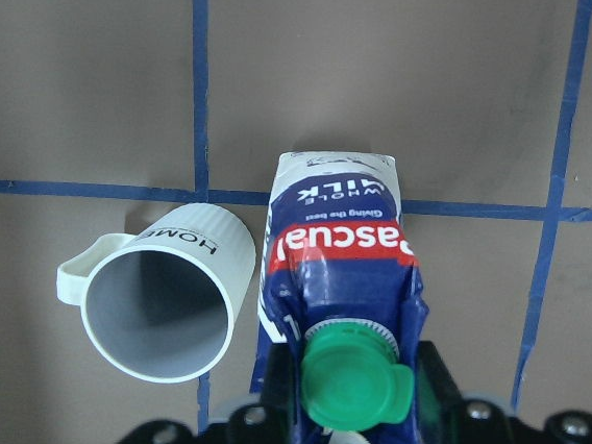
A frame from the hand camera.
Q1. distance from camera to the cup (mm)? Roughly is fine. Reply in plain English.
A1. The distance between the camera and the cup comes out to 339 mm.

Q2. Tell me whether the cup is left or right of the end effector. Reply in plain English.
A2. With the gripper as reference, the cup sits to the left.

